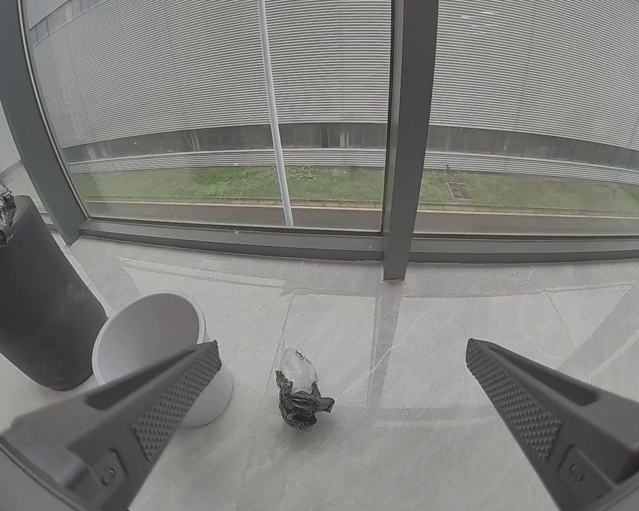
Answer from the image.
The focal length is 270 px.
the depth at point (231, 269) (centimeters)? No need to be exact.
Roughly 88 centimeters from the viewpoint.

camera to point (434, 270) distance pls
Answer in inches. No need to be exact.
Looks like 31 inches.

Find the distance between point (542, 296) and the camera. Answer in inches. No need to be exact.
I'd say 26 inches.

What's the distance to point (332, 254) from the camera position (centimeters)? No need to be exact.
Approximately 86 centimeters.

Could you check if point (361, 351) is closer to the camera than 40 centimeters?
nope

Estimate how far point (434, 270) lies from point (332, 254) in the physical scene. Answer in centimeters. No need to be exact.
My estimate is 33 centimeters.

